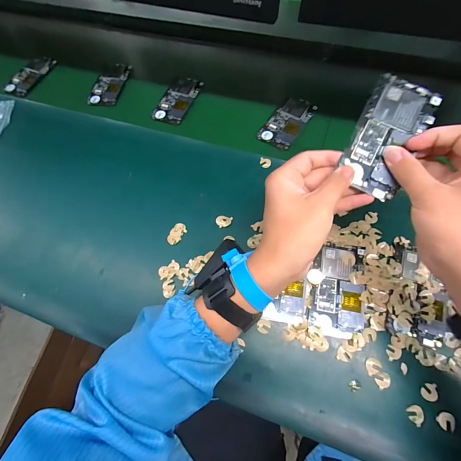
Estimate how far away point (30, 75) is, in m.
0.582
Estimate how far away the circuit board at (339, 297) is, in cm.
34.6
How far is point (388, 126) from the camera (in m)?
0.268
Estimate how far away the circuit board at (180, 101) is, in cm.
52.4
